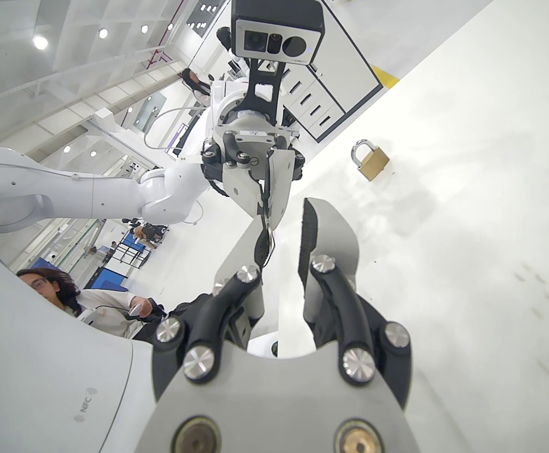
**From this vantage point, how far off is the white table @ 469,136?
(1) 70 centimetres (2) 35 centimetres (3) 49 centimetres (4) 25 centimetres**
(4)

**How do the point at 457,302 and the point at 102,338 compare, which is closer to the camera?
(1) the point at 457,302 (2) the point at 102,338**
(1)

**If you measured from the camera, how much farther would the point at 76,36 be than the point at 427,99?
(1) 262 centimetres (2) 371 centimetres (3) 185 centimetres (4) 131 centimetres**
(1)

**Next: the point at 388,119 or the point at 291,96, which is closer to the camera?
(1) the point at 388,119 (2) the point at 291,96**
(1)

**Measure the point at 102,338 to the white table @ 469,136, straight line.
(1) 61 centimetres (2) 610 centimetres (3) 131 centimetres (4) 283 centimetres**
(1)

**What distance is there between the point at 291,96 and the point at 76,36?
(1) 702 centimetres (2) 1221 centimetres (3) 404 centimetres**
(3)

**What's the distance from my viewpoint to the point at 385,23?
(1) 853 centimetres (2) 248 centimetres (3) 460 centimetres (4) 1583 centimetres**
(2)

